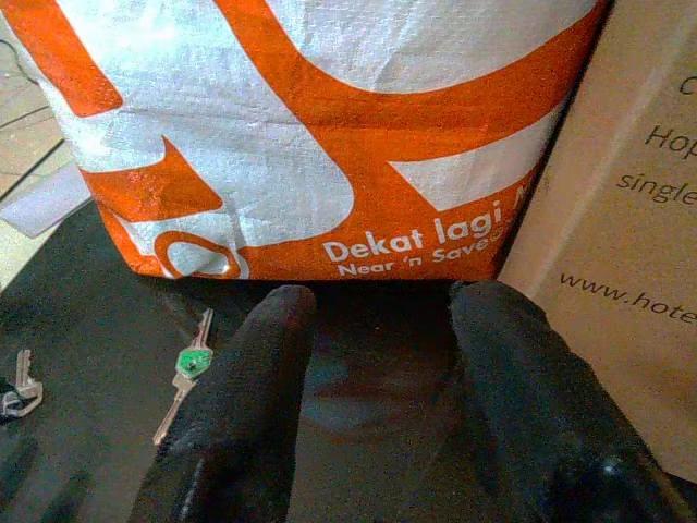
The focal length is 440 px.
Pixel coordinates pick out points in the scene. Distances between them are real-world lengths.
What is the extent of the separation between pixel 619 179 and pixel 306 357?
10.4cm

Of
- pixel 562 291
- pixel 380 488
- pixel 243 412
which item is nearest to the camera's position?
pixel 243 412

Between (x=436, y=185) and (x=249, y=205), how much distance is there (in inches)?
3.94

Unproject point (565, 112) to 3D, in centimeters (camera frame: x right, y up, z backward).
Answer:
(10.4, 6.8, -20.7)

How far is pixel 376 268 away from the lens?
0.897 ft

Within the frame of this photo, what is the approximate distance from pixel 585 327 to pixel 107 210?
0.283 metres

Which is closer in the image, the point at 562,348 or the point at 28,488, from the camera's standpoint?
the point at 562,348

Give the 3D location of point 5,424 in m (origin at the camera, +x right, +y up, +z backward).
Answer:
(-0.201, -0.099, -0.255)

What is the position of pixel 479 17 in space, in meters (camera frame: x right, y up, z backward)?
(0.049, 0.088, -0.161)

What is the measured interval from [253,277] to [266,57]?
0.153m

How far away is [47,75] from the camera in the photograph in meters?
0.211

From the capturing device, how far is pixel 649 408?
0.638 ft

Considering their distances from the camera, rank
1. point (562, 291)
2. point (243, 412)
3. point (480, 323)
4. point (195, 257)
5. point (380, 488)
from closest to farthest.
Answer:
point (243, 412) < point (480, 323) < point (562, 291) < point (380, 488) < point (195, 257)

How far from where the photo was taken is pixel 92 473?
23.6cm

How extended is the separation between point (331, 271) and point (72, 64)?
6.74 inches

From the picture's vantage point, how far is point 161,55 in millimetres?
185

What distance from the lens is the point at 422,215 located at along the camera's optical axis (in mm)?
234

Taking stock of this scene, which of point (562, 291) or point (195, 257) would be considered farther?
point (195, 257)

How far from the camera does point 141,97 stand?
202 millimetres

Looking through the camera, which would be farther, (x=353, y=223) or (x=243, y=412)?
(x=353, y=223)

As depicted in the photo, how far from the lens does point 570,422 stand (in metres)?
0.060

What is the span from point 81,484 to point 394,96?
0.836ft

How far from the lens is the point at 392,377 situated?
0.870ft
